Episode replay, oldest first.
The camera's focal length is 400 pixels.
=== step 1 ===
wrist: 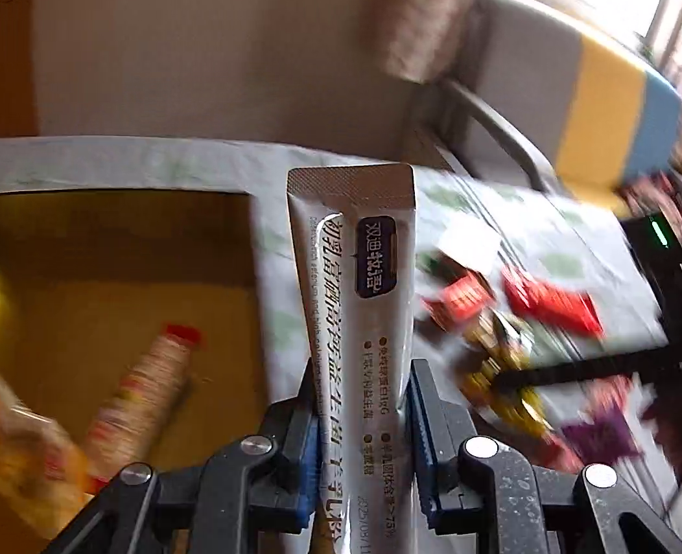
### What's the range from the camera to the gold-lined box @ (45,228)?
Roughly 26.9 cm

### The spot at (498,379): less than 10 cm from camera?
Nope

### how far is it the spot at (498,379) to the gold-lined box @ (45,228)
Roughly 37.1 cm

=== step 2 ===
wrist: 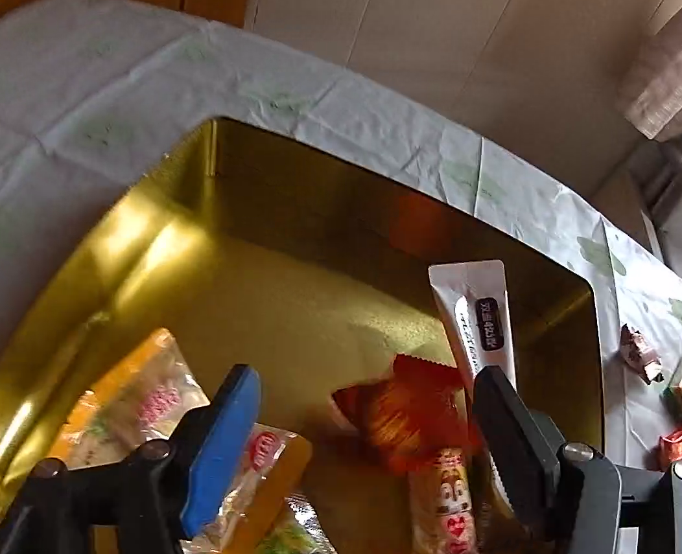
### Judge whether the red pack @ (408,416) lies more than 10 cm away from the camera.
Yep

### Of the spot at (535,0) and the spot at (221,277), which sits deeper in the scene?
The spot at (535,0)

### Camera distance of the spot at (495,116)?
Roughly 117.6 cm

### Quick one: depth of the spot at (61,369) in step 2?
Roughly 16.7 cm

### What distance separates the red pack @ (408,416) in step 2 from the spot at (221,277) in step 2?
Roughly 13.0 cm

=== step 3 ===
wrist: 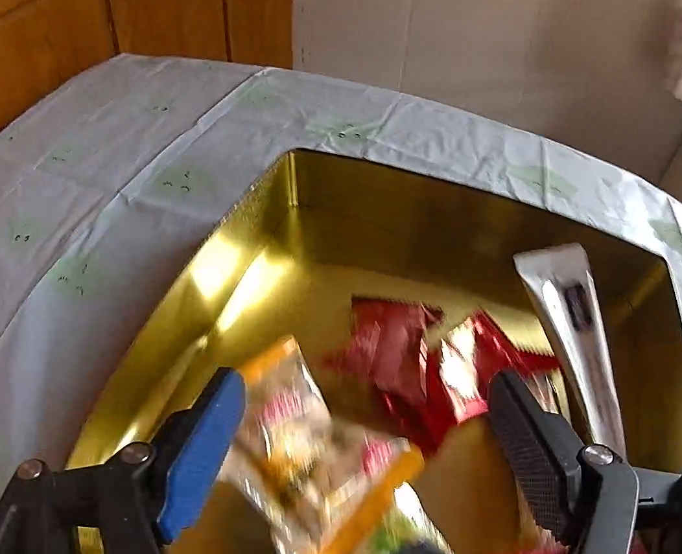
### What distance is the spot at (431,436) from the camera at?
Roughly 17.0 cm

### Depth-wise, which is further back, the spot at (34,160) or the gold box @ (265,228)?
The spot at (34,160)

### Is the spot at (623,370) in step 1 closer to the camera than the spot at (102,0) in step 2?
Yep

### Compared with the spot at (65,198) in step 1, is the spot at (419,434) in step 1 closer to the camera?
Yep

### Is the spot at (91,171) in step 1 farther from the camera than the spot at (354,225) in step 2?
Yep

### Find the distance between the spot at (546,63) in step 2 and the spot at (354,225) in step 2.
Roughly 111.7 cm

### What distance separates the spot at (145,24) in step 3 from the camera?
Roughly 66.4 cm

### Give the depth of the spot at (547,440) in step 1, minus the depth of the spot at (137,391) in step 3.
4.4 cm

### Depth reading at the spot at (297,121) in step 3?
Roughly 37.4 cm

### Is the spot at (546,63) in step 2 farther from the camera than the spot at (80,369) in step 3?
Yep

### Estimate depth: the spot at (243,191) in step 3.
Roughly 30.9 cm

